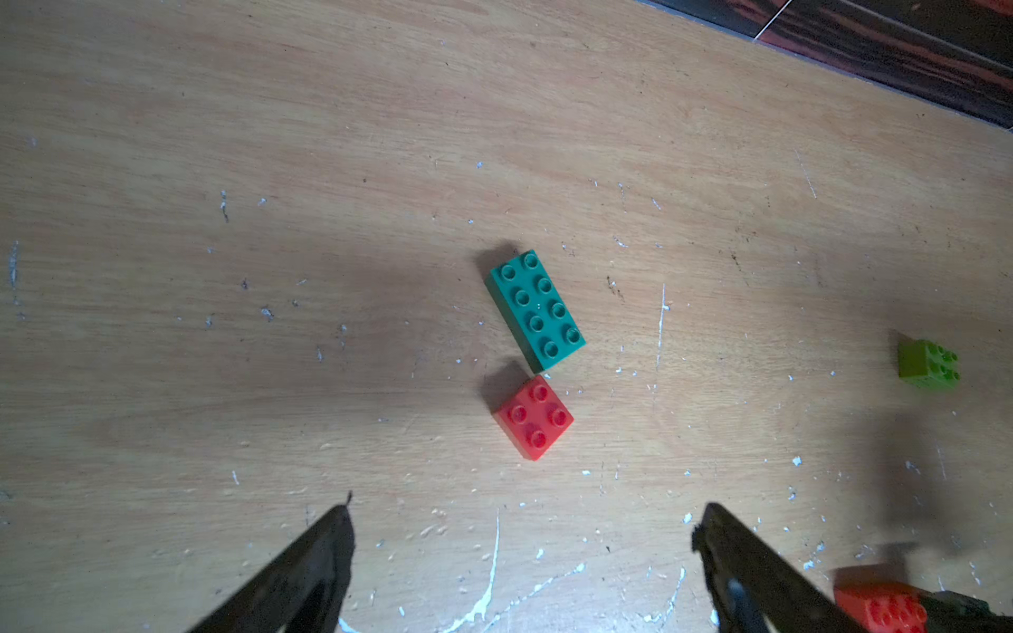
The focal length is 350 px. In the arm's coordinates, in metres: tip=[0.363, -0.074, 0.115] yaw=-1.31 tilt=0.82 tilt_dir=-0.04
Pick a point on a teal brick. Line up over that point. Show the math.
Teal brick: pixel (522, 288)
Going straight down, the gripper lands at: (456, 479)
Offset right in the image ≈ 0.032 m
Offset up in the image ≈ 0.100 m
Image right, in the arm's axes = (cos(yaw), sin(yaw)) = (cos(-1.31), sin(-1.31)) = (0.258, -0.966)
Image up, in the arm's axes = (-sin(yaw), cos(yaw)) = (0.966, 0.258)
Move = offset right * image right + offset up * image up = 0.032 * (0.258, -0.966) + 0.100 * (0.966, 0.258) = (0.105, -0.005) m
Target = tip + move = (0.363, -0.074) + (0.105, -0.005) = (0.468, -0.079) m
Distance to move = sqrt(0.105^2 + (-0.005)^2) = 0.105 m
Already lined up (within 0.02 m)? 0.105 >= 0.02, so no
